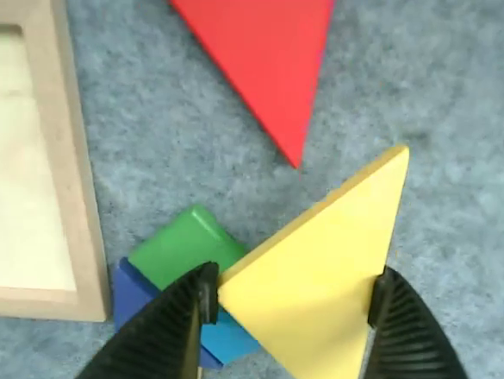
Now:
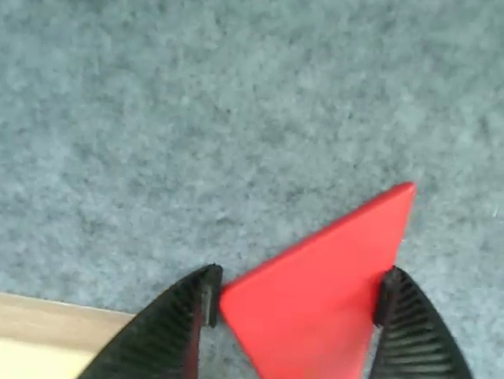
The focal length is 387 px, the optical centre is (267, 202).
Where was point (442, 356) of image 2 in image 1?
on the gripper
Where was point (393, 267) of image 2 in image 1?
on the gripper
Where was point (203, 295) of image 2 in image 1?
on the gripper
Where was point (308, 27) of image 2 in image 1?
out of view
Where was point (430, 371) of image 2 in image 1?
on the gripper
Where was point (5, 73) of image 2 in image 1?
out of view
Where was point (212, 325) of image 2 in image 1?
on the gripper
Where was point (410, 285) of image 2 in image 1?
on the gripper
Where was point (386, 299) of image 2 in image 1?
on the gripper
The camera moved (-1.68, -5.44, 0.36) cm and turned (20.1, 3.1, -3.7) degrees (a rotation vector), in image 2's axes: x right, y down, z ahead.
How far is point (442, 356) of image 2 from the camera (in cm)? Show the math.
Match in image 1: it moves with the camera, so can't triangulate
Estimated depth ≈ 8.6 cm
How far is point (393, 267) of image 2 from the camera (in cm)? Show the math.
Match in image 1: it moves with the camera, so can't triangulate
Estimated depth ≈ 11.5 cm
